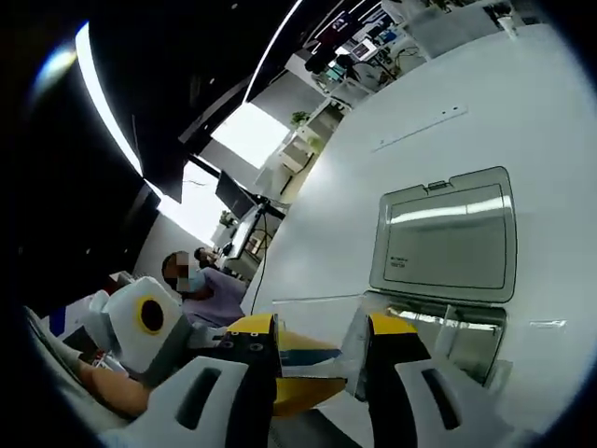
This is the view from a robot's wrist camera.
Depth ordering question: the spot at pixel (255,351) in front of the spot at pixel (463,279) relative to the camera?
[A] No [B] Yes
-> [B] Yes
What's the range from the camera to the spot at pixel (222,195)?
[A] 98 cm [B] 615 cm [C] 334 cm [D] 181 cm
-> [A] 98 cm
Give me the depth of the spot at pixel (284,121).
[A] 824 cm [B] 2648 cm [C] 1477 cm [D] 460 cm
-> [D] 460 cm
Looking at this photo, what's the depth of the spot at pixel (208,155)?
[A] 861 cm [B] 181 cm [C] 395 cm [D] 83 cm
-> [C] 395 cm
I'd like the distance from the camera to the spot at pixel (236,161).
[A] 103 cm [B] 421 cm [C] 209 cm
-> [B] 421 cm
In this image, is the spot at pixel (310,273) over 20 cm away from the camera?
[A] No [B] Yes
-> [B] Yes
